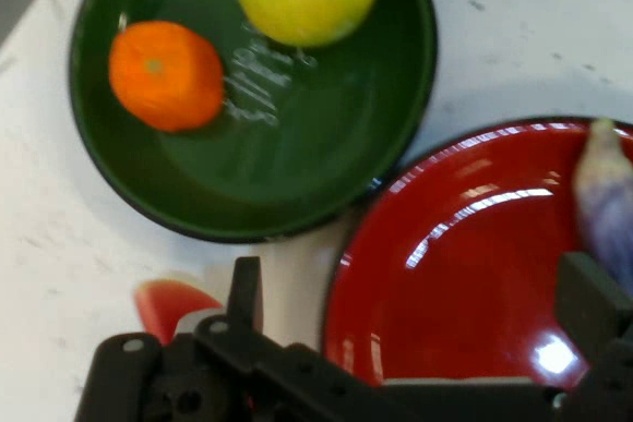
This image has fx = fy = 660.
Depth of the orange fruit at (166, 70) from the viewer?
0.374 m
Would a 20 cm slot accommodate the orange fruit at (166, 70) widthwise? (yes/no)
Yes
